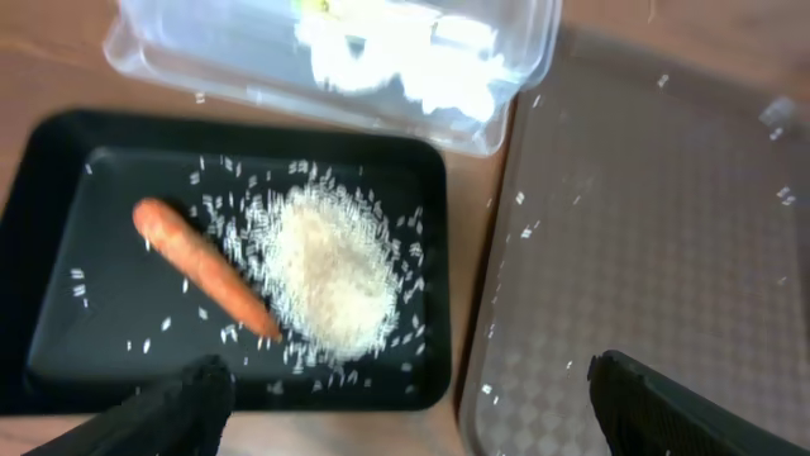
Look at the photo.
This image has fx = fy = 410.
[request] Could you work out how far sideways the hand has to go to line up with the black tray seen at (105, 158)?
1) 22.1 cm left
2) 22.1 cm right
[reply] 1) 22.1 cm left
[request] How far is it, along the gripper's heading, from the fingertips to the black tray seen at (105, 158)?
1) 47.8 cm
2) 104.4 cm
3) 21.9 cm
[reply] 3) 21.9 cm
